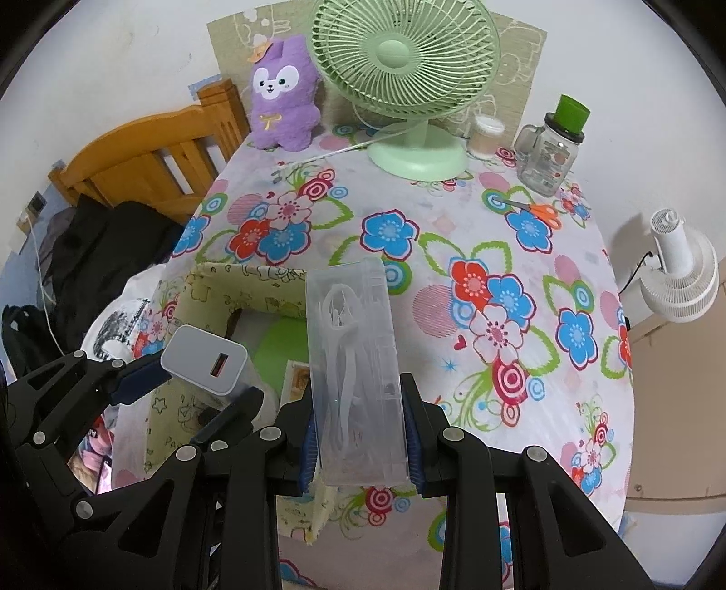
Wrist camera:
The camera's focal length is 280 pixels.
How far is the floral tablecloth located at (x=454, y=236) from where the picture was taken (m)? Around 0.349 metres
How far back from the spot at (x=340, y=482) is the box located at (x=213, y=291) along the optical axis (m)? Around 0.157 metres
How far would I have to move to get from the box located at (x=213, y=291) to the charger located at (x=207, y=361) in a straight line (m)? Around 0.152 metres
Between the charger located at (x=207, y=361) and the spot at (x=514, y=373), which is further from where the shot was taken? The spot at (x=514, y=373)
The spot at (x=454, y=338) is how far from the camera (m)? Around 0.291 metres
